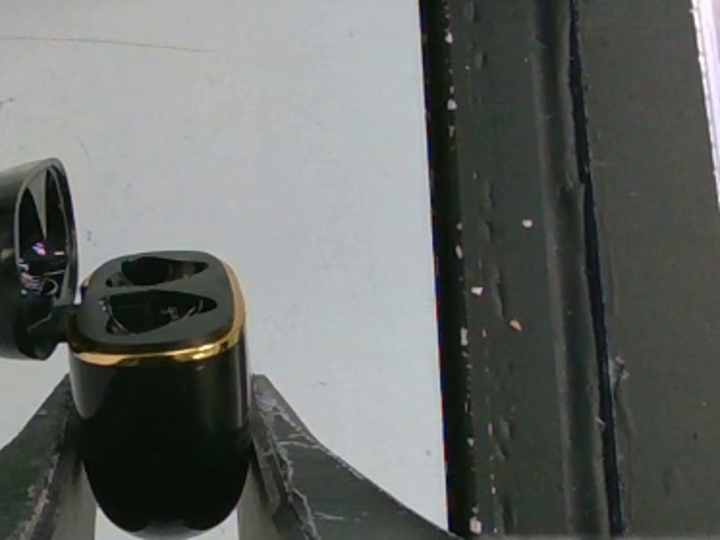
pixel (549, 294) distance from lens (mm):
373
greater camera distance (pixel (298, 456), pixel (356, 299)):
pixel (356, 299)
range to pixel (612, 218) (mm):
388
